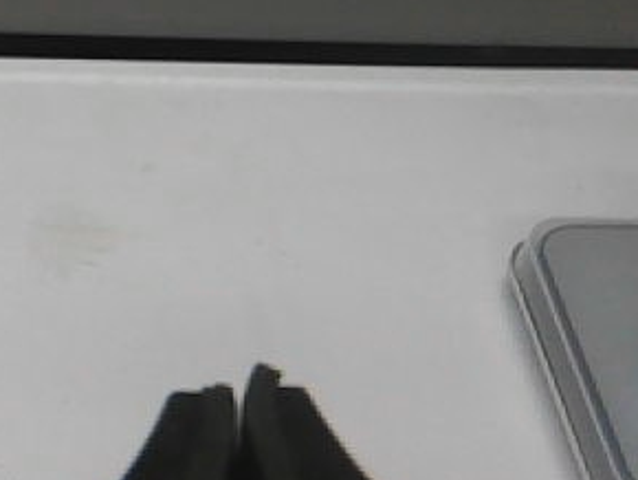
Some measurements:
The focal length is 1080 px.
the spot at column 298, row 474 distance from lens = 10 centimeters
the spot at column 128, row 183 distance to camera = 51 centimeters
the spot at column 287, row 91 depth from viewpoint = 57 centimeters
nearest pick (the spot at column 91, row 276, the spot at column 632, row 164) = the spot at column 91, row 276
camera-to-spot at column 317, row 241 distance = 50 centimeters
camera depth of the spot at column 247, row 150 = 54 centimeters
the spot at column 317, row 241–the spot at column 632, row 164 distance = 18 centimeters
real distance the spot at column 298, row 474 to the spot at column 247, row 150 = 45 centimeters
